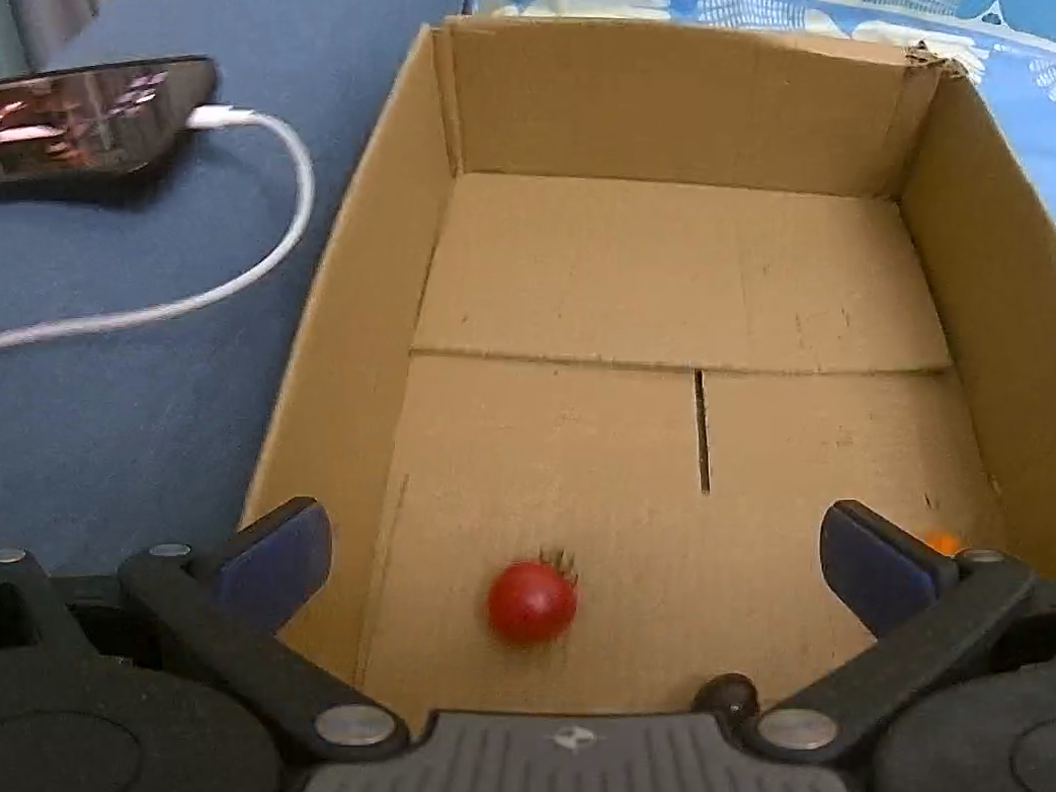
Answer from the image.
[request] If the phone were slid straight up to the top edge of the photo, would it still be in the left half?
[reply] yes
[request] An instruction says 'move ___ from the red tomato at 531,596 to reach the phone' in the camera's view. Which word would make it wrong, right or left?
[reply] right
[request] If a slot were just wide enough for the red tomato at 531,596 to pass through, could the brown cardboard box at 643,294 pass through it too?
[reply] no
